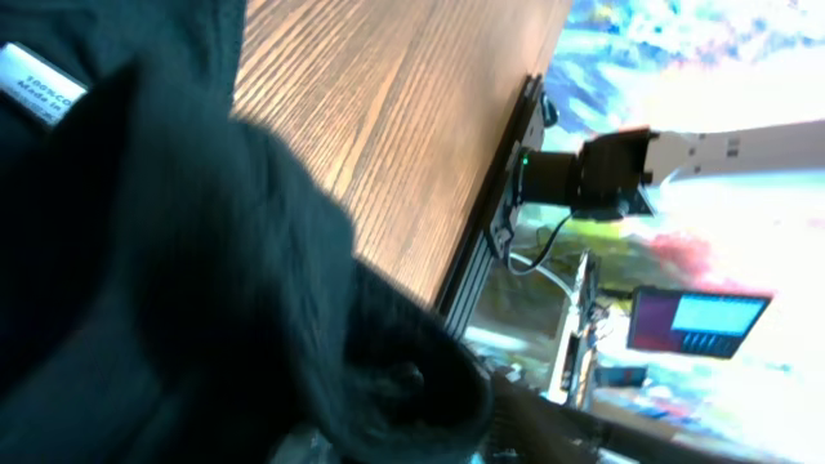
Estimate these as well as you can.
Q1. On which side should I place a label so it stays clear of the fabric at 135,201, right or left?
A1. right

Q2. After a left-right mirror of this image, would the white neck tag at 39,85 sit in the left or right half?
A2. right

Q3. Pushing the white neck tag at 39,85 from its left side in the image, would it travel toward the edge or the middle of the photo?
A3. the middle

